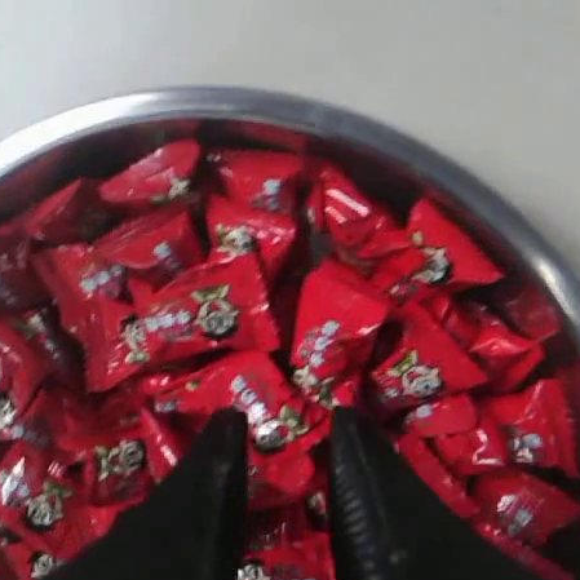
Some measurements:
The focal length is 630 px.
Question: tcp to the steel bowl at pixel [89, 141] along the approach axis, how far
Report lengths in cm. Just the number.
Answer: 8.1

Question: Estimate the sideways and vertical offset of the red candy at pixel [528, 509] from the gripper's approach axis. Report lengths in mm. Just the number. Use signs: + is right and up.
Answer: 70, -55

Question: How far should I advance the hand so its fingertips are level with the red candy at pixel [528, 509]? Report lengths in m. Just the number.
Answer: 0.049

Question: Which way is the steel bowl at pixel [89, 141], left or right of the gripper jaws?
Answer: left

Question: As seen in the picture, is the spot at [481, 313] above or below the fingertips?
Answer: above

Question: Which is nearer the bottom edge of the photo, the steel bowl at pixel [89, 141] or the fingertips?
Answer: the fingertips

